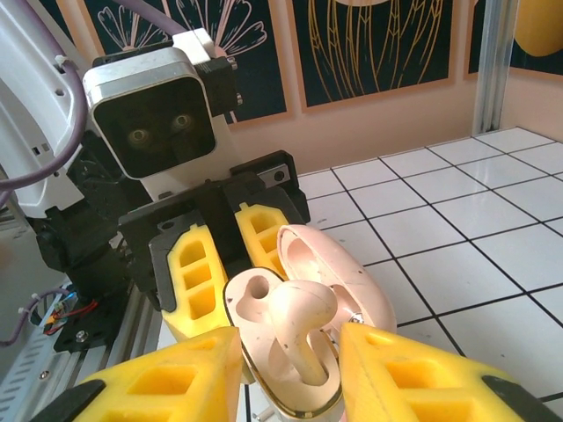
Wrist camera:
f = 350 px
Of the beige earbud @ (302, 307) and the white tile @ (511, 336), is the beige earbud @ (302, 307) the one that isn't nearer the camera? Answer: no
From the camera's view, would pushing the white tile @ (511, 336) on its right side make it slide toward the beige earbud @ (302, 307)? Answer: yes
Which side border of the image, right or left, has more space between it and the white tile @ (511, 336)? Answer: left
